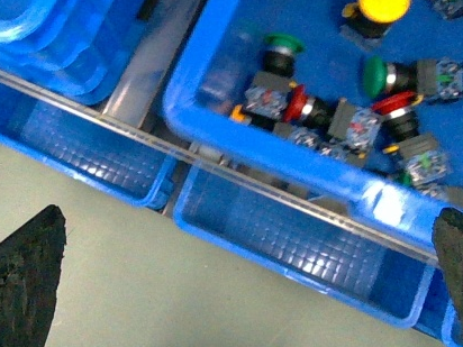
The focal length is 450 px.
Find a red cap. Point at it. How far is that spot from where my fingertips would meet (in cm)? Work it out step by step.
Where the fingertips would meet: pixel (241, 215), depth ≈ 10.2 cm
Red cap: pixel (400, 100), depth ≈ 36.4 cm
Ahead = object depth - fingertip depth = 36.4 - 10.2 = 26.2 cm
Right of the fingertips ≈ 15.3 cm
Down from the fingertips ≈ -3.8 cm
Total distance = √(ahead² + right² + down²) = √(26.2² + 15.3² + (-3.8)²) = 30.6 cm
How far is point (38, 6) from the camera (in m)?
0.25
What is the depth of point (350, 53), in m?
0.40
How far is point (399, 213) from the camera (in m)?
0.22
